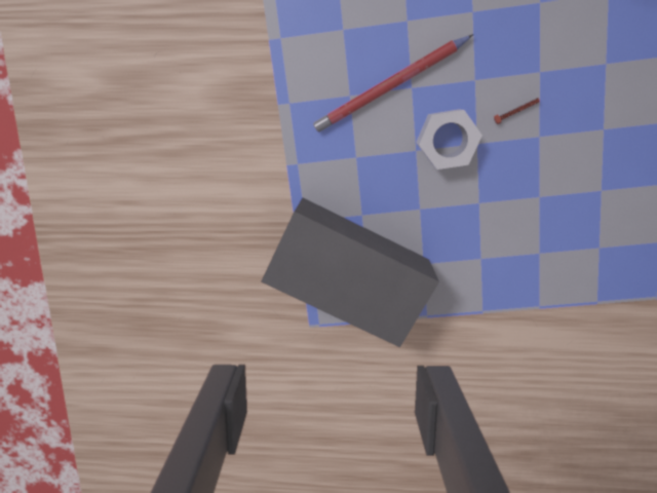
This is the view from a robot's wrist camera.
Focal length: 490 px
How far does the nut at column 466, row 143 sit from the bolt at column 514, row 111?
[a] 2.1 cm [b] 4.3 cm [c] 0.5 cm [d] 1.0 cm
[b] 4.3 cm
Distance of the block at column 351, row 272 from the lens?
[a] 9.1 cm [b] 22.2 cm [c] 14.2 cm [d] 34.7 cm
[d] 34.7 cm
Tell me the distance from the viewpoint to the pen at column 390, row 83.
[a] 35.0 cm [b] 72.4 cm [c] 16.9 cm
[a] 35.0 cm
Estimate the distance from the camera to the nut at column 466, row 143.
[a] 35.1 cm [b] 3.7 cm [c] 7.8 cm [d] 16.5 cm
[a] 35.1 cm
